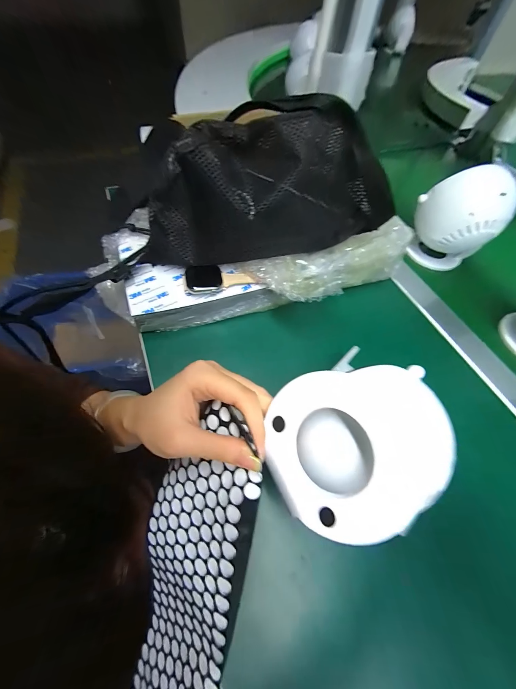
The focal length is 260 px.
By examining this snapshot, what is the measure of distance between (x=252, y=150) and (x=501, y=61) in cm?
172.7

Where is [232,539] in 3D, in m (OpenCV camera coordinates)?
(-0.015, 0.119, 0.159)

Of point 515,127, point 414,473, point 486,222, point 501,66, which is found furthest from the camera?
point 501,66

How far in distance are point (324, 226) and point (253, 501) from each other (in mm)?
292

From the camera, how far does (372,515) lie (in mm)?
128

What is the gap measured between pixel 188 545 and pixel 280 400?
0.12 meters

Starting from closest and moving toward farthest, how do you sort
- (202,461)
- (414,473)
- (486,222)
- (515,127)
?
(414,473) < (202,461) < (486,222) < (515,127)

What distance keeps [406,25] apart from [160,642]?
1.90 m

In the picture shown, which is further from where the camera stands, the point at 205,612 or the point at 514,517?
the point at 514,517

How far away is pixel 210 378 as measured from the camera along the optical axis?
0.16 metres

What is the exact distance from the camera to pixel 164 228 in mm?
277

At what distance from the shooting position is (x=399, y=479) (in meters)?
0.15

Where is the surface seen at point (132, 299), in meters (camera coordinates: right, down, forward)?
(-0.132, -0.048, 0.277)

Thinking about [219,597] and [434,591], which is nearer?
[219,597]

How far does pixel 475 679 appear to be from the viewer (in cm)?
19.3

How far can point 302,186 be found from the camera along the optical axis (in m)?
0.28

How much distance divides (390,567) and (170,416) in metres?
0.28

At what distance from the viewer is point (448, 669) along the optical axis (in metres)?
0.20

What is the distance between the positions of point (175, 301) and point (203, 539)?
21.4 cm

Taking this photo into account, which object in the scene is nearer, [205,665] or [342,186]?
[205,665]

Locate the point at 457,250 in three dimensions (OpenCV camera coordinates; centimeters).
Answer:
(28.7, -13.5, 37.8)

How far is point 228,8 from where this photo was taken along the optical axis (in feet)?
1.30

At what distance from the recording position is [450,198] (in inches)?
13.42
